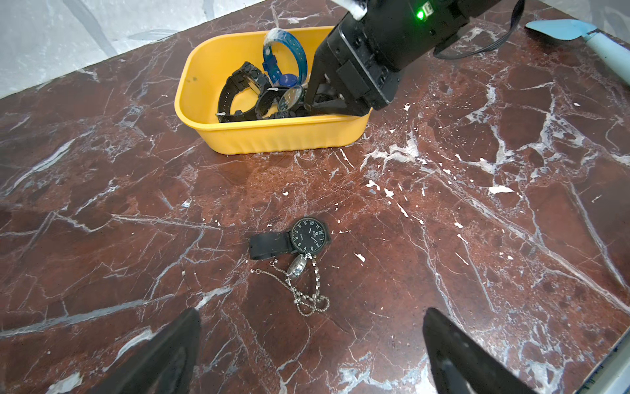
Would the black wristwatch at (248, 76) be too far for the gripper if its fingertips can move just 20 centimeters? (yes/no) Yes.
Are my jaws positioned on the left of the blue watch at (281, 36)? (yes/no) No.
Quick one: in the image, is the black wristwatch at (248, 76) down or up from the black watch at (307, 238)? Up.
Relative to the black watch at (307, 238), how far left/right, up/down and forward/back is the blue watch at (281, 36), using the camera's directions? Left: 3.5 centimeters, up: 23.7 centimeters, forward: 4.7 centimeters.
